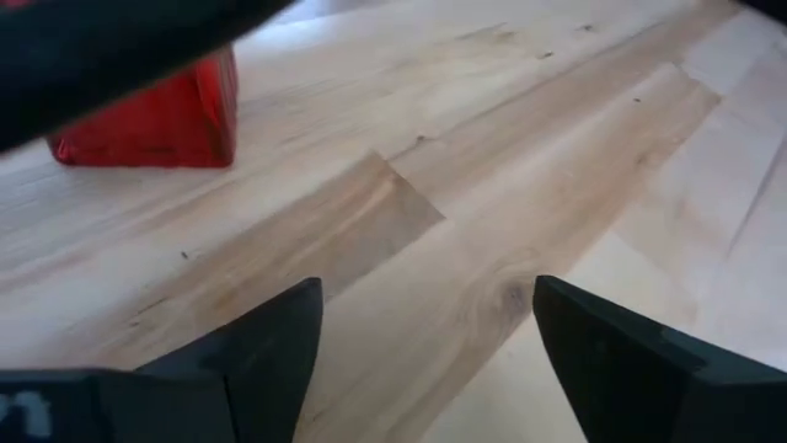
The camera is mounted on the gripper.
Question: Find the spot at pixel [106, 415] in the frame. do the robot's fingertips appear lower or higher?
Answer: The robot's fingertips are higher in the frame.

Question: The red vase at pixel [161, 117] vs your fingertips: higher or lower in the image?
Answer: In the image, the red vase at pixel [161, 117] appears higher than the fingertips.

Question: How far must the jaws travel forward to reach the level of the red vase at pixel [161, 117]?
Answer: I'd say 0.026 meters.

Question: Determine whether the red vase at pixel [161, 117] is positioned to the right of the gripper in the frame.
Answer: no

